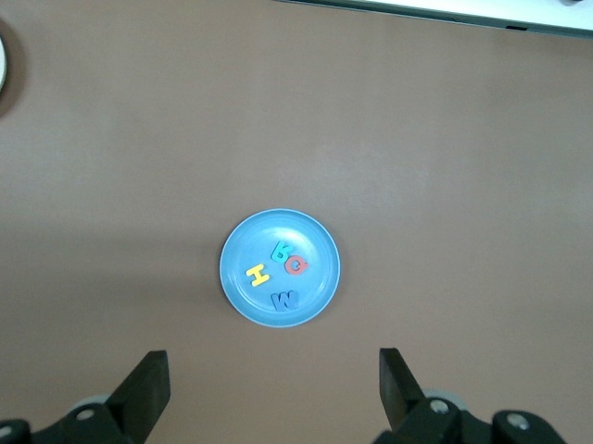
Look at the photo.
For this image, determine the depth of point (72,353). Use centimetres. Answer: 60.1 centimetres
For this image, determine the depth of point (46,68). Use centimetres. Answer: 57.8 centimetres
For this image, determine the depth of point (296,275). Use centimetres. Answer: 60.8 centimetres
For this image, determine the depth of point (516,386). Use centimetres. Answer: 63.9 centimetres
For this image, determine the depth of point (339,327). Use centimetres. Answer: 62.0 centimetres
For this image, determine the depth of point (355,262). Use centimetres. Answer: 61.6 centimetres
